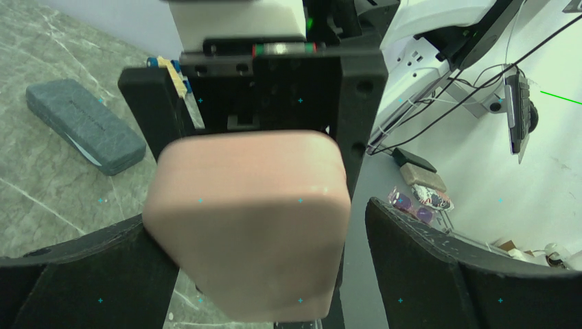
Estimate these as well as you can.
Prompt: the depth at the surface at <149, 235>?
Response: 103 mm

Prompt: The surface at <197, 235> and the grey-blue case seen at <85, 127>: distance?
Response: 399 mm

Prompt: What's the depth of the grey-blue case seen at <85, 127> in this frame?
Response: 401 mm

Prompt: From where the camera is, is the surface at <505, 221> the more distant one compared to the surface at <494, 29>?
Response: yes

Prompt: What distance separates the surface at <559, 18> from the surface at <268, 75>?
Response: 986 mm

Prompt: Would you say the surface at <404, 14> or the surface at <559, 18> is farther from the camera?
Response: the surface at <559, 18>

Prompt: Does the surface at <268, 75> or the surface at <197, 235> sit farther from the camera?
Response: the surface at <268, 75>

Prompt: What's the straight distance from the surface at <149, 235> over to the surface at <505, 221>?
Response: 1850 mm

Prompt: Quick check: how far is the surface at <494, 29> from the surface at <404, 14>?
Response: 175 mm

